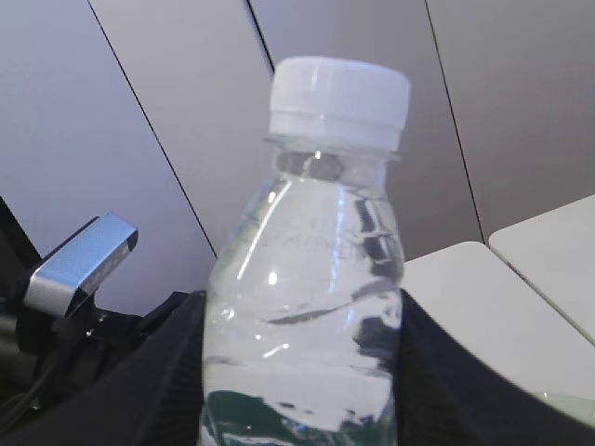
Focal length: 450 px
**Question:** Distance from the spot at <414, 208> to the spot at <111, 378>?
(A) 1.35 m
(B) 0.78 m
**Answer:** (A)

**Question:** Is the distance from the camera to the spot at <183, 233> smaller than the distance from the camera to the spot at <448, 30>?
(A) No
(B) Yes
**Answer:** (A)

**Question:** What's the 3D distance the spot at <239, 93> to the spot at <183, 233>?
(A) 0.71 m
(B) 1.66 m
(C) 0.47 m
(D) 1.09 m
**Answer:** (C)

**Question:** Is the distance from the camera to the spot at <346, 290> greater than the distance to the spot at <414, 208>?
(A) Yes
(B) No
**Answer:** (B)

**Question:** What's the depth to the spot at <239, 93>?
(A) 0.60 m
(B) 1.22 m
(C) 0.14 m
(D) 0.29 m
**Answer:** (B)

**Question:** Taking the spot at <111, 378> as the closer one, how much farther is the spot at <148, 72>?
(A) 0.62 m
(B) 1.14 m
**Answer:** (B)

